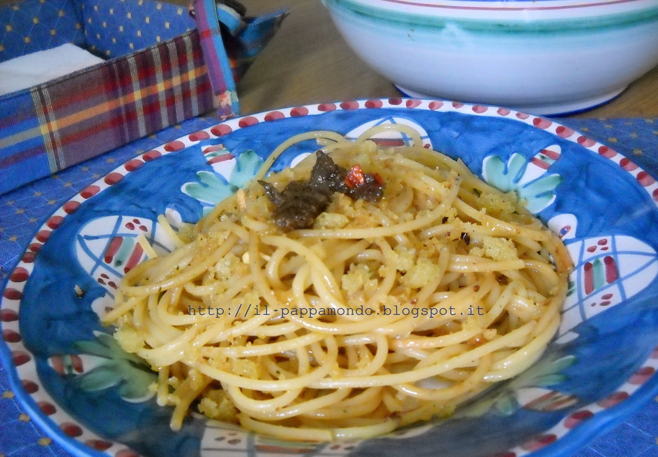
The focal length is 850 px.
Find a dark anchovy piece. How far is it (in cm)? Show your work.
Location: (318, 194)
Edges: (274, 207), (378, 177)
Apparent span = sqrt((378 - 274)^2 + (207 - 177)^2) = 108 px
Physical span: about 4.0 cm
Depth = focal length * physical span / apparent span = 850 * 4.0 / 108 = 31.5 cm
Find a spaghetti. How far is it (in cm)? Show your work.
Location: (347, 301)
Edges: (120, 343), (568, 258)
Apparent span = sqrt((568 - 120)^2 + (343 - 258)^2) = 456 px
Physical span: about 16.1 cm
Depth = focal length * physical span / apparent span = 850 * 16.1 / 456 = 30.0 cm
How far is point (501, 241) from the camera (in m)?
0.31
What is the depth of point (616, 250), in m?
0.29
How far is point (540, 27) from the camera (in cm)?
34.5
